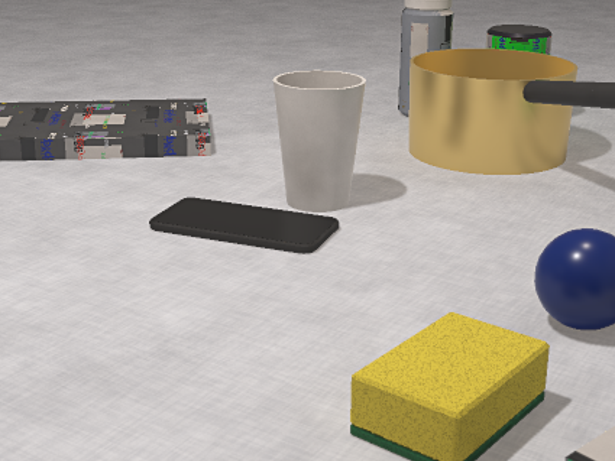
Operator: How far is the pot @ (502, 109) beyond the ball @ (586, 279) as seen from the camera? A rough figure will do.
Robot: My estimate is 33 centimeters.
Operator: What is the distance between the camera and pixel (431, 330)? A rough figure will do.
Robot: Maybe 57 centimeters.
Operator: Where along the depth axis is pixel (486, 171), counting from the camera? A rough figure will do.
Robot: About 97 centimeters.
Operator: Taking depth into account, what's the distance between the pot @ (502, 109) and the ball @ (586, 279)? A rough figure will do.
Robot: Approximately 36 centimeters.
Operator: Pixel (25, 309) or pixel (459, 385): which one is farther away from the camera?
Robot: Pixel (25, 309) is the farther one.
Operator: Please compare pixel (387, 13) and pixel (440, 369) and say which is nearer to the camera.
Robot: Pixel (440, 369) is nearer.
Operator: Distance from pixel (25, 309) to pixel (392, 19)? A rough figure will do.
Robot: Somewhere around 137 centimeters.
